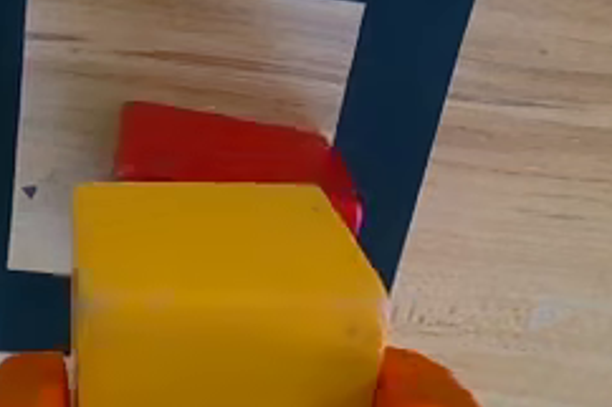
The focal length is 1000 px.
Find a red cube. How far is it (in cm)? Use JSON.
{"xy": [226, 152], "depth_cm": 18.4}
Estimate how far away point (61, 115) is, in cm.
19.2
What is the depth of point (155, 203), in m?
0.15
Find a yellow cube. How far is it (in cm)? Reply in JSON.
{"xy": [213, 362], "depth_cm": 12.9}
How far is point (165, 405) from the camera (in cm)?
13.3
